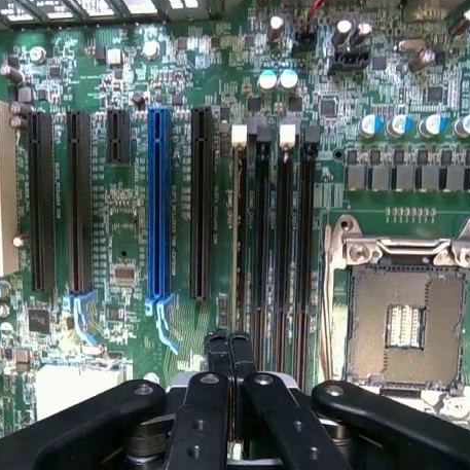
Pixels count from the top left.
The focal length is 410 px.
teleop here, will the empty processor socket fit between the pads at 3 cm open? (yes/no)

No.

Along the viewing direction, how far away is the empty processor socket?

18.4 cm.

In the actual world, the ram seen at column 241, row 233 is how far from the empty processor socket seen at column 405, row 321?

8.5 cm.

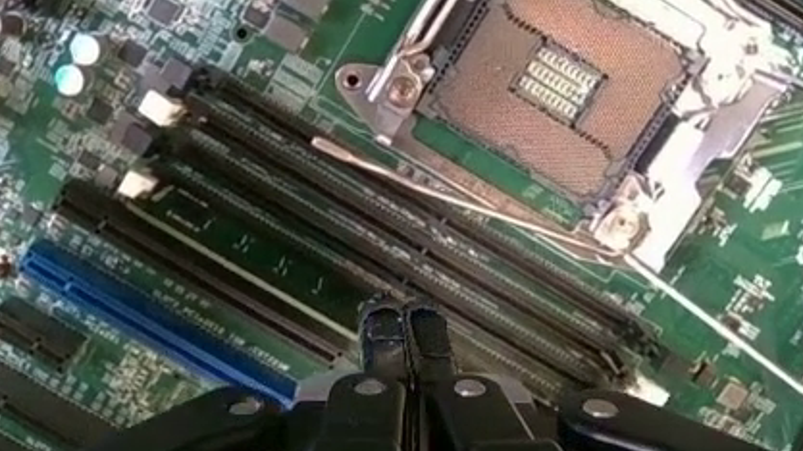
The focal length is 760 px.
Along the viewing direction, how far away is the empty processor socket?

19.9 cm.

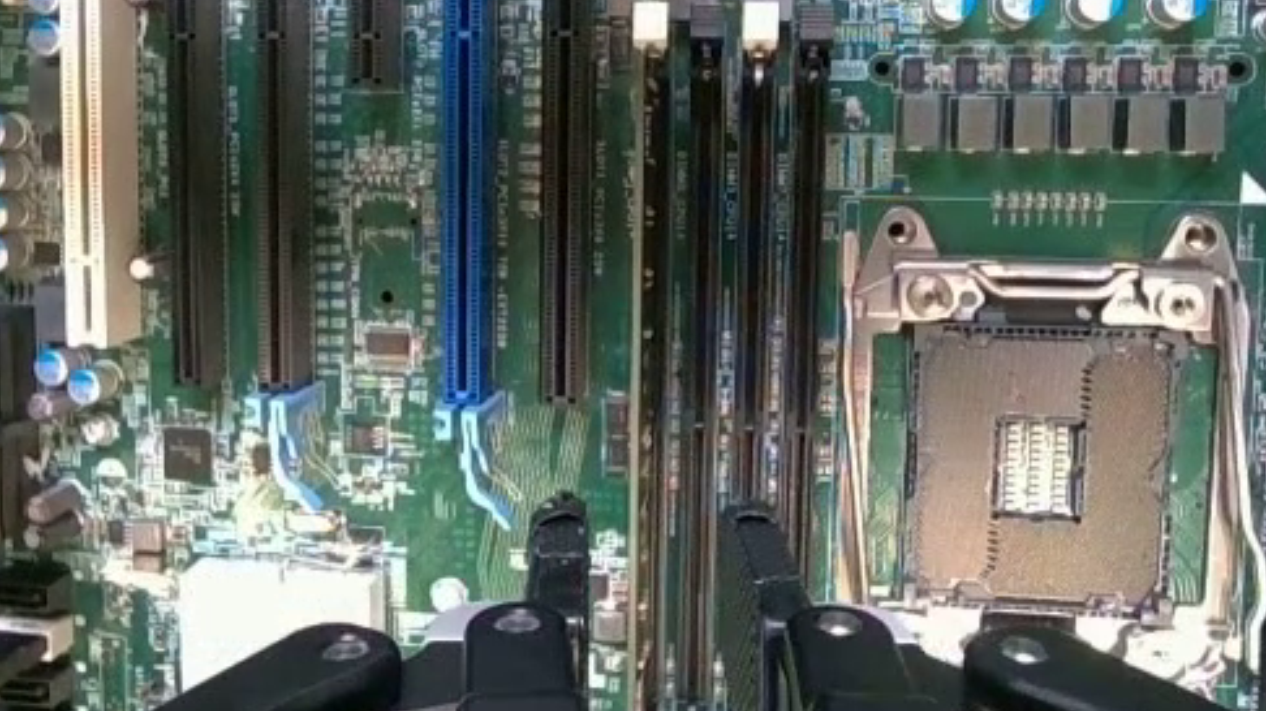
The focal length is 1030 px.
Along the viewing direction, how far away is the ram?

21.0 cm.

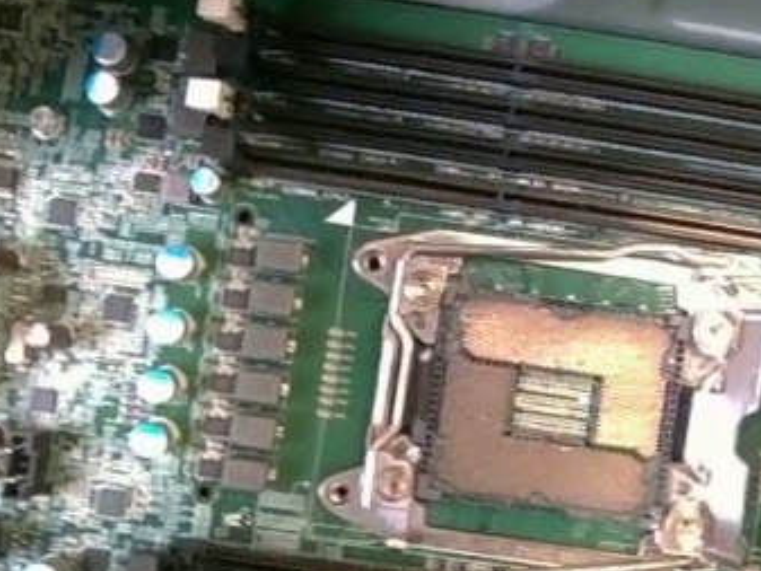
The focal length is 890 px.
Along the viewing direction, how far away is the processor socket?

21.0 cm.

